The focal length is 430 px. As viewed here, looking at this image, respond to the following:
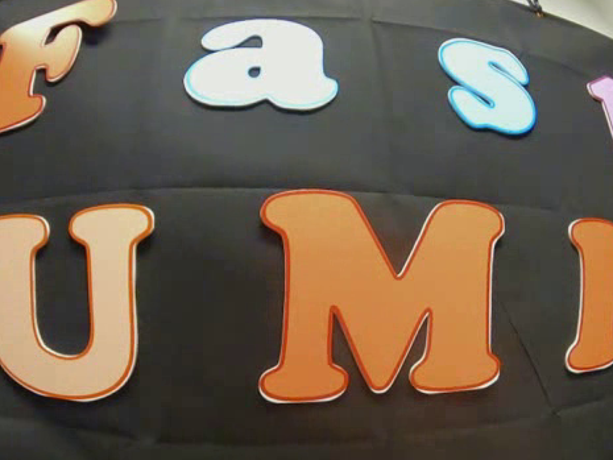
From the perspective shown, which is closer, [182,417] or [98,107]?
[182,417]

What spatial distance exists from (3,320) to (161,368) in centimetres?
27.2

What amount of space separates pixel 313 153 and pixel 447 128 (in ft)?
0.80

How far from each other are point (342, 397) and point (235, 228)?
0.31 metres

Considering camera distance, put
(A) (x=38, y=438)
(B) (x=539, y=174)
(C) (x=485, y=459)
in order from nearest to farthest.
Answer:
1. (A) (x=38, y=438)
2. (C) (x=485, y=459)
3. (B) (x=539, y=174)

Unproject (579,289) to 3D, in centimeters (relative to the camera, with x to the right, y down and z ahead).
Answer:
(50.4, 9.8, 65.5)

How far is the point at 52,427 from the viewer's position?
494 mm

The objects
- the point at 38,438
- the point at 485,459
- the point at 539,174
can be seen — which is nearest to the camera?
the point at 38,438

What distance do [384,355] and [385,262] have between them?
149mm

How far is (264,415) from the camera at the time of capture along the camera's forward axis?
1.728 ft

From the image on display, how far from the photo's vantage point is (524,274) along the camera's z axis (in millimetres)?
635

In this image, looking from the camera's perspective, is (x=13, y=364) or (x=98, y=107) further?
(x=98, y=107)

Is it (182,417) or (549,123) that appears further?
(549,123)

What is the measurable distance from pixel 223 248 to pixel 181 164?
15.3cm

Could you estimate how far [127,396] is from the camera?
0.51 m

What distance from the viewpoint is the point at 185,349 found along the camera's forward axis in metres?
0.53

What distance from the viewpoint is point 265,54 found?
2.113 feet

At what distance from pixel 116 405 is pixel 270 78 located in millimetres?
608

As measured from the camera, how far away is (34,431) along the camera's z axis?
0.49 metres

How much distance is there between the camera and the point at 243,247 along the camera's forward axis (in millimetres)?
567

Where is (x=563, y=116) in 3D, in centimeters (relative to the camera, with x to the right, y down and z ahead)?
(53.6, -29.7, 74.8)

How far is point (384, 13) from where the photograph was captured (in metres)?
0.71

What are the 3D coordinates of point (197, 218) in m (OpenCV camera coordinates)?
(-0.149, -0.021, 0.565)
